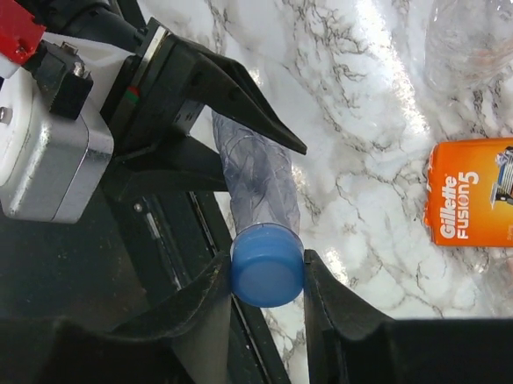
Prompt: Along the camera's depth axis, is the blue cap at column 267, row 276 closer or farther than the orange razor box at column 496, row 193?
Response: closer

Prompt: Given that the blue cap at column 267, row 276 won't move, must the orange razor box at column 496, row 193 go left or right to reach it?
Response: left

